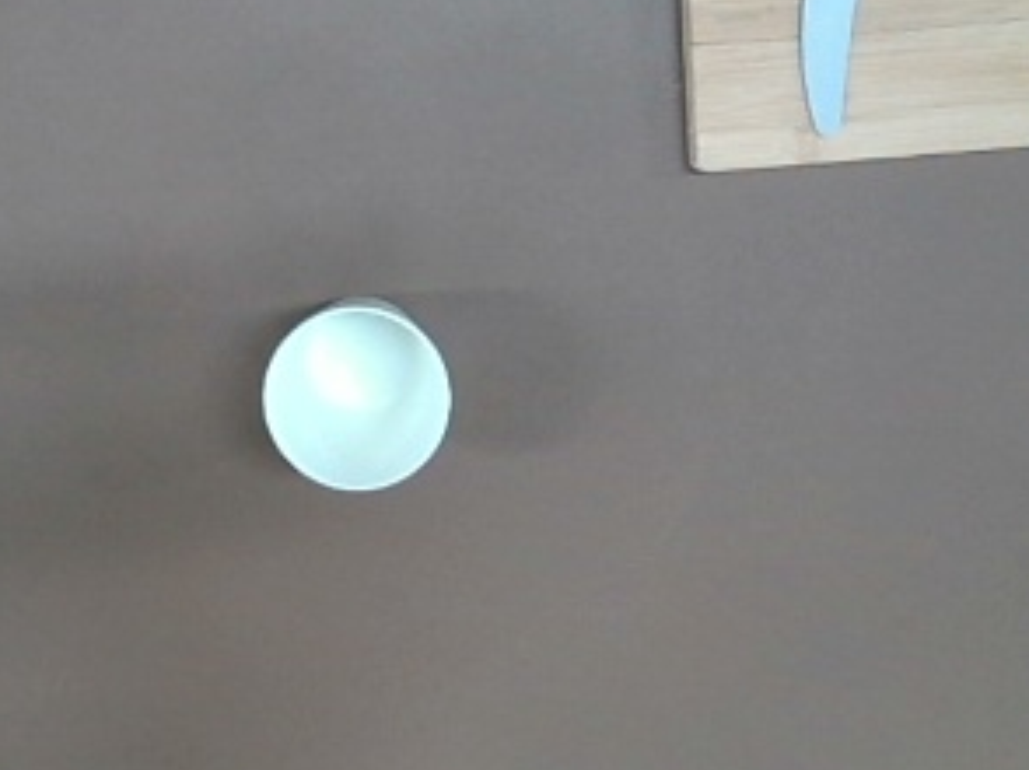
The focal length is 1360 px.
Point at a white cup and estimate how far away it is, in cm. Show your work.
Pixel: (358, 393)
Edges: (291, 331), (425, 465)
Apparent span = sqrt((425 - 291)^2 + (465 - 331)^2) = 190 px
True span: about 7.9 cm
Distance from the camera = focal length * true span / apparent span = 1360 * 7.9 / 190 = 56.5 cm
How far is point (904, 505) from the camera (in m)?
0.635
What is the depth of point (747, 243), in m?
0.614
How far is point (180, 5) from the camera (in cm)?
60.2
